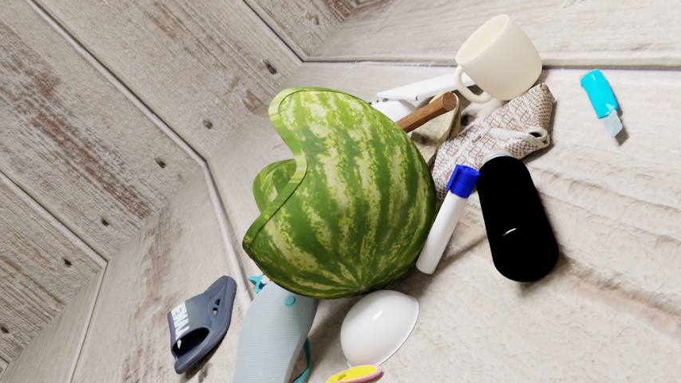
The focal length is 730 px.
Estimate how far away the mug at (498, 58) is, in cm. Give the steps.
Opposite edges: (462, 94), (528, 37)
True size ≈ 12.6 cm
Size in pixels = √((528 − 462)² + (94 − 37)²) = 87 px
Distance = focal length × true size / size in pixels = 730 × 12.6 / 87 = 105.7 cm
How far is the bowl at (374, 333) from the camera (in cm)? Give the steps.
Opposite edges: (341, 327), (414, 327)
True size ≈ 8.4 cm
Size in pixels = 414 − 341 = 73 px
Distance = focal length × true size / size in pixels = 730 × 8.4 / 73 = 84.0 cm
